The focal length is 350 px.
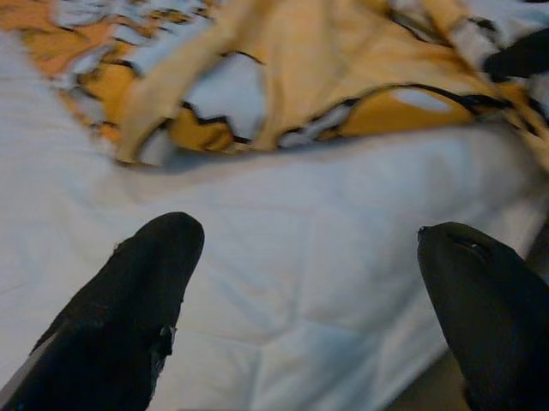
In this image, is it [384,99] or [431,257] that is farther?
[384,99]

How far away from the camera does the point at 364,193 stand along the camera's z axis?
302 mm

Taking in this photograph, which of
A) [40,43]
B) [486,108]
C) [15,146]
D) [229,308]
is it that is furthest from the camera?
[40,43]

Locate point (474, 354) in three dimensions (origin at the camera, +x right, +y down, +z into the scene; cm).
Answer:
(4.1, 3.1, 7.3)

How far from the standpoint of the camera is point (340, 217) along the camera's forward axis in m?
0.295

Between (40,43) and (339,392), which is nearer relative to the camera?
(339,392)

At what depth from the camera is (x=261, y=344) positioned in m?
0.262

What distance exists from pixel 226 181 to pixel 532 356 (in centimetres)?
28.5

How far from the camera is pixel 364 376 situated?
290 millimetres

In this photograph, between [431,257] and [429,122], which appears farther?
[429,122]

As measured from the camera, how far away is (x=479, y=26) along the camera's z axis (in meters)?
0.297

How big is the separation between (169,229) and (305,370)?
218mm

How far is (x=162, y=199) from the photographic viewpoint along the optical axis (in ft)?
1.075

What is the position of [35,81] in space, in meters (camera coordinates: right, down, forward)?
(-0.356, -0.187, 0.518)

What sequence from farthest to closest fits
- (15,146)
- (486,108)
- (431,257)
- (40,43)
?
1. (40,43)
2. (15,146)
3. (486,108)
4. (431,257)

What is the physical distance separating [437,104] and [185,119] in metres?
0.217

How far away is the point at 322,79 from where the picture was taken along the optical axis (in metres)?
0.312

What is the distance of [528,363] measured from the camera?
0.198 feet

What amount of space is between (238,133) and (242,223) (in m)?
0.079

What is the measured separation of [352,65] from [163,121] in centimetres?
18.1

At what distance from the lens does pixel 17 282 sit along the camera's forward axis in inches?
12.23

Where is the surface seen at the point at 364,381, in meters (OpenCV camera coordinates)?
(0.073, 0.144, 0.291)

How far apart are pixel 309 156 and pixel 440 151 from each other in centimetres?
11.8
